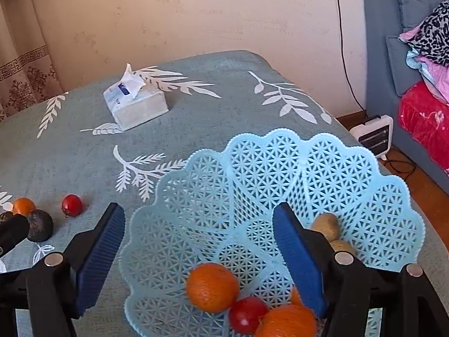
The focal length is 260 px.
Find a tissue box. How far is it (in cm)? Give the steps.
Pixel: (129, 112)
Edge pixels: (110, 111), (159, 89)
Size in pixels = √((159 − 110)² + (111 − 89)²) = 54 px
Real size ≈ 9.0 cm
Depth = focal length × real size / size in pixels = 260 × 9.0 / 54 = 43.3 cm
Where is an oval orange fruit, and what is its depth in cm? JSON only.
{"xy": [212, 288], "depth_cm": 15.3}
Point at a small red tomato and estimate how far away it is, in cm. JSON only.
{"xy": [247, 311], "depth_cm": 14.3}
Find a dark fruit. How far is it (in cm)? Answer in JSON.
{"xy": [40, 221], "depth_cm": 25.9}
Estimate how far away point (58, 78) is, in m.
1.164
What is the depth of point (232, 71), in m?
0.537
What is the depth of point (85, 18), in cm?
104.4
